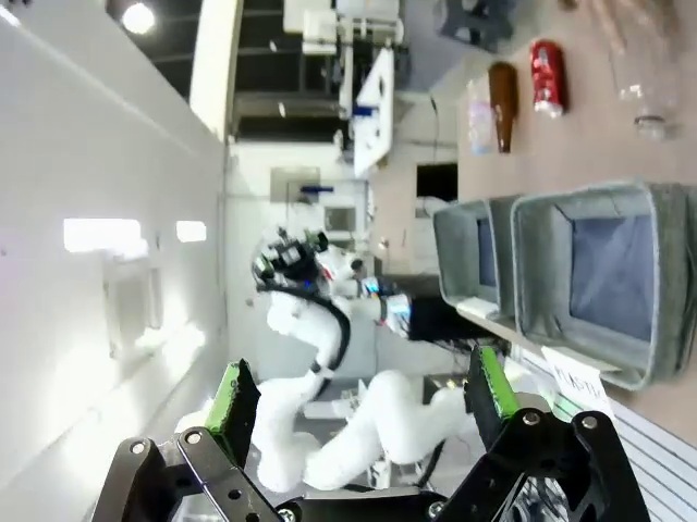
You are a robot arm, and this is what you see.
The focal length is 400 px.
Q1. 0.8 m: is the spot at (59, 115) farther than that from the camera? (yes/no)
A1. yes

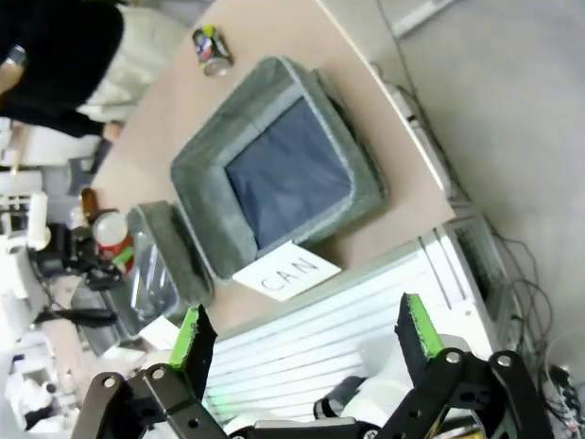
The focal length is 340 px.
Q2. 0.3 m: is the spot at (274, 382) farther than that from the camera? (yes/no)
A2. yes

